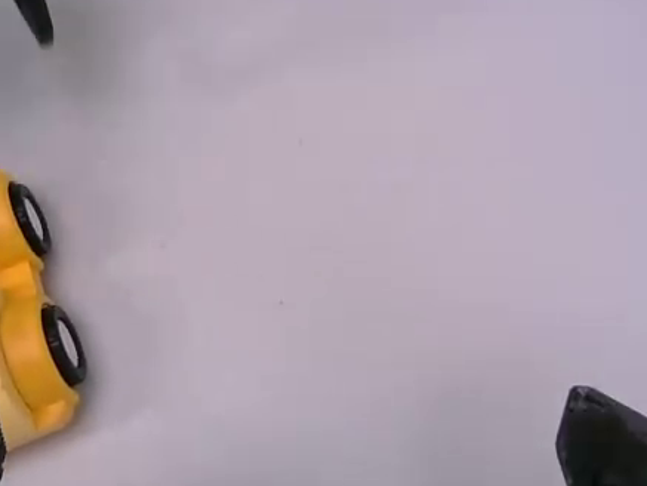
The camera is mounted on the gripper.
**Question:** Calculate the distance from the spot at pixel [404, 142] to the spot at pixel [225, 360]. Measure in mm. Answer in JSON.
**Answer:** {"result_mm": 110}

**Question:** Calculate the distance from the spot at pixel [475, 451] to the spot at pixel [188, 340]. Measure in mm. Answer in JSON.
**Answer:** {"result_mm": 101}

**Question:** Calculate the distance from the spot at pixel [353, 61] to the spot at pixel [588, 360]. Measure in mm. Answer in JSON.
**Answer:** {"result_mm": 147}

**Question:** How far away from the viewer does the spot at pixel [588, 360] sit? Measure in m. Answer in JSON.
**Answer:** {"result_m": 0.206}

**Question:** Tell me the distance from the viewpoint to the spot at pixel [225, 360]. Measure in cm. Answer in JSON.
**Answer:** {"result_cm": 19.8}

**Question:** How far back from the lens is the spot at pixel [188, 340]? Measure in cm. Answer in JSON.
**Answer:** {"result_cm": 20.0}

